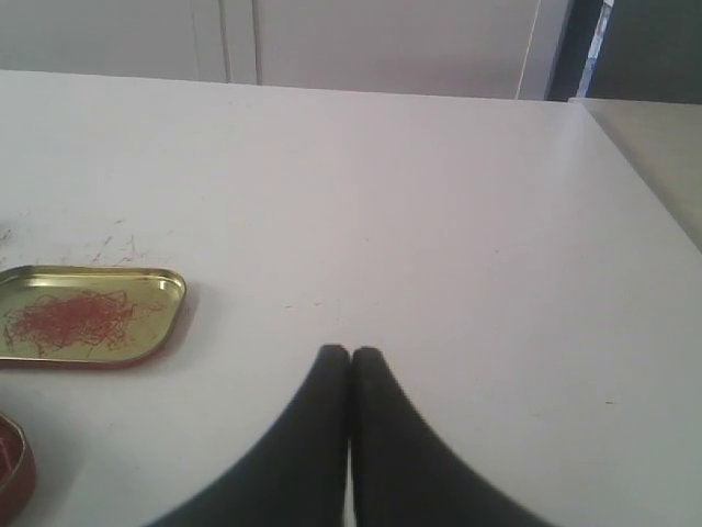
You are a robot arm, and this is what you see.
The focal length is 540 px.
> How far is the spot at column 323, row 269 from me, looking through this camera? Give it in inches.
15.6
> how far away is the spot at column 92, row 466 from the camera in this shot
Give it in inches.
10.7
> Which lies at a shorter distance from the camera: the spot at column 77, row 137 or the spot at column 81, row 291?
spot at column 81, row 291
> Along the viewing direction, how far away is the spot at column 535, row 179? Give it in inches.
20.0
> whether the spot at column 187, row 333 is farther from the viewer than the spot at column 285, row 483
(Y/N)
Y
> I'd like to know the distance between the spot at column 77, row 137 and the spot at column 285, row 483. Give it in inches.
23.1
